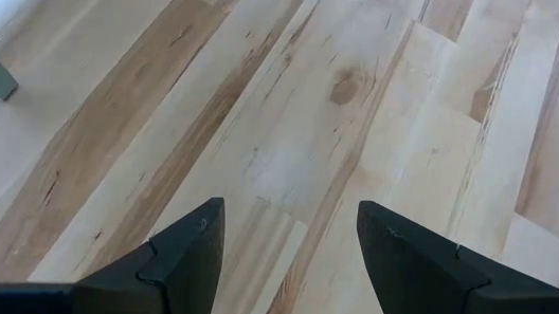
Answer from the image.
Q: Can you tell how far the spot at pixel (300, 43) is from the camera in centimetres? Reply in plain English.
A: About 27.9 cm from the camera.
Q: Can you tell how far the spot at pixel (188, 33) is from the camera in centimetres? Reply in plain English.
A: About 26.2 cm from the camera.
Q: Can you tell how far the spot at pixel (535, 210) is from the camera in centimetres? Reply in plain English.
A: About 27.3 cm from the camera.
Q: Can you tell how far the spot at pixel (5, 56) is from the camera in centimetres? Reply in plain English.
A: About 22.7 cm from the camera.
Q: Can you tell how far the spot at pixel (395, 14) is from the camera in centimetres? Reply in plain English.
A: About 31.0 cm from the camera.
